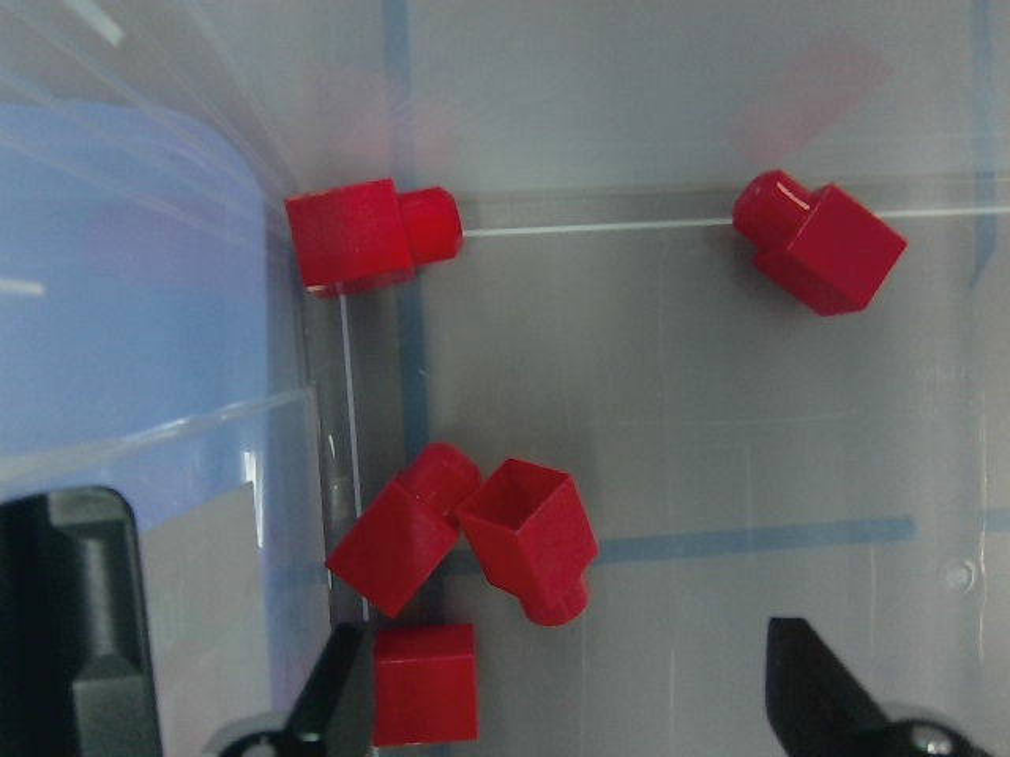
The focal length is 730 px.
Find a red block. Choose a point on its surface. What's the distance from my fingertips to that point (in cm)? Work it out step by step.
Where the fingertips would meet: at (565, 643), depth ~ 16.0 cm
Red block: at (826, 248), depth ~ 26.7 cm
Ahead = object depth - fingertip depth = 26.7 - 16.0 = 10.7 cm
Right of the fingertips ~ 10.3 cm
Down from the fingertips ~ -10.6 cm
Straight-line distance = sqrt(ahead**2 + right**2 + down**2) = sqrt(10.7**2 + 10.3**2 + (-10.6)**2) = 18.2 cm
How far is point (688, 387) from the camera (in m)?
0.297
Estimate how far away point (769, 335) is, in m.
0.299
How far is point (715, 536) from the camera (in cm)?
30.0
